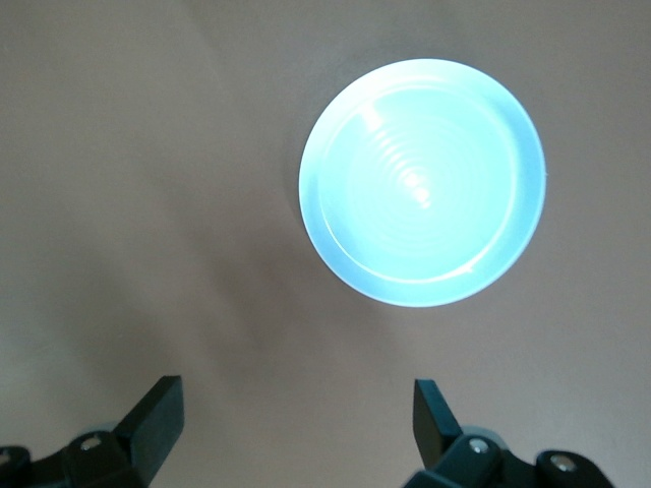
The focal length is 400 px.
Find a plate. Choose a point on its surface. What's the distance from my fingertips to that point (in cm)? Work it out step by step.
Where the fingertips would meet: at (302, 388), depth ≈ 16.4 cm
Plate: at (422, 183), depth ≈ 30.8 cm
Forward = object depth - fingertip depth = 30.8 - 16.4 = 14.4 cm
Right of the fingertips ≈ 8.5 cm
Down from the fingertips ≈ -10.8 cm
Total distance = √(forward² + right² + down²) = √(14.4² + 8.5² + (-10.8)²) = 19.9 cm
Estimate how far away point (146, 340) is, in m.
0.339
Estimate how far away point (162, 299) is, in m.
0.332
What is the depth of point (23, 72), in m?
0.304
